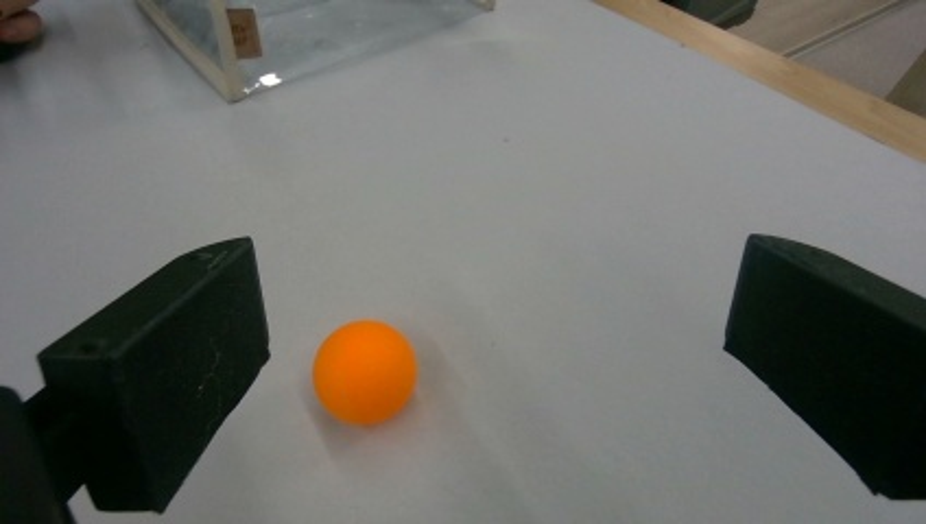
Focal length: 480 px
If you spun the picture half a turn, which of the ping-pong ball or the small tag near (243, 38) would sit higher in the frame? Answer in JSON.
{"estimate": "the ping-pong ball"}

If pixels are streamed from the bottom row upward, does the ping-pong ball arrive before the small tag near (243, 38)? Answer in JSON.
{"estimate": "yes"}

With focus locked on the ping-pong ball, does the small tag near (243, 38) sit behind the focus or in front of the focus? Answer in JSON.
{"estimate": "behind the focus"}

